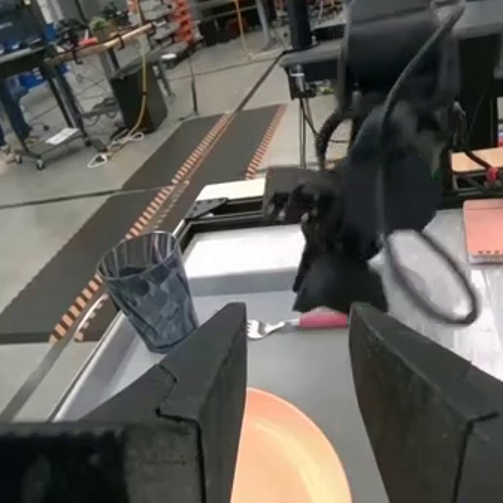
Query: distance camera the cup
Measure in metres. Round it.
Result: About 0.49 meters.
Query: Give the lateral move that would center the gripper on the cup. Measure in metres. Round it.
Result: Left: 0.11 meters.
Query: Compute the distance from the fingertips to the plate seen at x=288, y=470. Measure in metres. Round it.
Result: About 0.32 meters.
